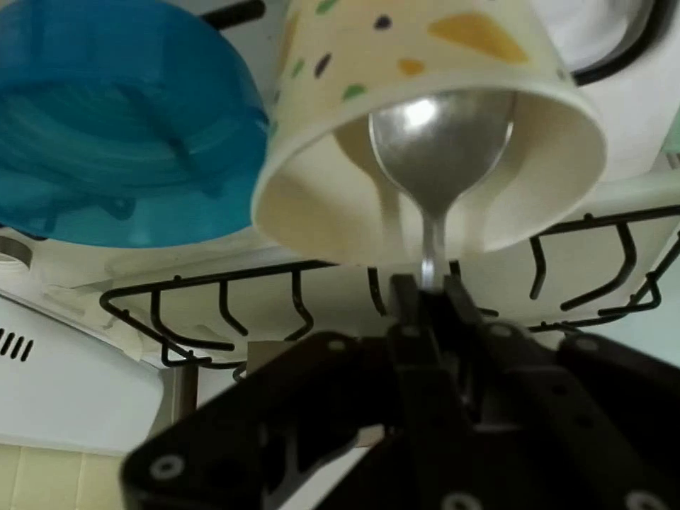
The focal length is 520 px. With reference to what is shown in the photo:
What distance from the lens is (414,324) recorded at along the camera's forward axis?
0.433 feet

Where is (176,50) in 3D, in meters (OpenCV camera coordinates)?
(-0.048, -0.060, 0.152)

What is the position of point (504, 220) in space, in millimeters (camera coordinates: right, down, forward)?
(53, -11, 168)

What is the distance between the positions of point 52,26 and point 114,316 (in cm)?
35.5

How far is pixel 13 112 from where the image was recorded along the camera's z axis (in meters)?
0.194

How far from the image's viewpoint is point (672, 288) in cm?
58.1

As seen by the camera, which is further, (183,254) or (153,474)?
(183,254)

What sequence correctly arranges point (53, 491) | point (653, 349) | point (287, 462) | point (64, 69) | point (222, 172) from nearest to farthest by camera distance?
point (287, 462), point (64, 69), point (222, 172), point (53, 491), point (653, 349)

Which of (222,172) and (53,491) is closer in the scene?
(222,172)

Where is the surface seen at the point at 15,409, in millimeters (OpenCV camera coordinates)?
(-282, 134, 445)

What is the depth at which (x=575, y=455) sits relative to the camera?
7.9 cm

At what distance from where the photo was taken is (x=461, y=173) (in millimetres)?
156

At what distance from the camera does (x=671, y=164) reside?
0.353 meters

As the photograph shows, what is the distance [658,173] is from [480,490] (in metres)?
0.342

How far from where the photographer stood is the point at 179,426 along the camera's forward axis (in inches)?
3.68

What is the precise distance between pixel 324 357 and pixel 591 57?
0.750 feet

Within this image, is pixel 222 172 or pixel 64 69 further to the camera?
pixel 222 172

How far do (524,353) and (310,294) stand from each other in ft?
0.995

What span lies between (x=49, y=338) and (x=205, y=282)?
191 mm

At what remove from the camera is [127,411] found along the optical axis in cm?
57.2

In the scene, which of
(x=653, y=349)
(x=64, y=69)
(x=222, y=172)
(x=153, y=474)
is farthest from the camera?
(x=653, y=349)

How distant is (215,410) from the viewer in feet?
0.319

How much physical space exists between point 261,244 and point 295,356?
0.884 feet
